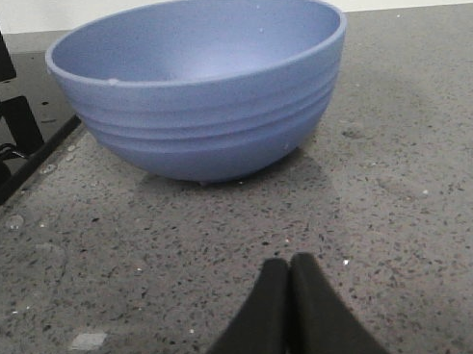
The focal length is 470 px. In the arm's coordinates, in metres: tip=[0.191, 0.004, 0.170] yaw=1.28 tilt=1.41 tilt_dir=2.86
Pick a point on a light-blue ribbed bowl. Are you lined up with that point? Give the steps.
Light-blue ribbed bowl: at (202, 87)
Going straight down, the gripper lands: below the image
Offset right in the image: about -0.030 m
Offset up in the image: about 0.083 m
Image right, in the arm's axes = (cos(yaw), sin(yaw)) = (cos(1.28), sin(1.28)) = (0.287, 0.958)
Image up, in the arm's axes = (-sin(yaw), cos(yaw)) = (-0.958, 0.287)
Move = offset right * image right + offset up * image up = -0.030 * (0.287, 0.958) + 0.083 * (-0.958, 0.287) = (-0.088, -0.005) m
Goal = tip + move = (0.191, 0.004) + (-0.088, -0.005) = (0.103, -0.001) m
Length of the move = sqrt((-0.088)^2 + (-0.005)^2) = 0.088 m
Lined up (within 0.02 m)? 0.088 >= 0.02, so no
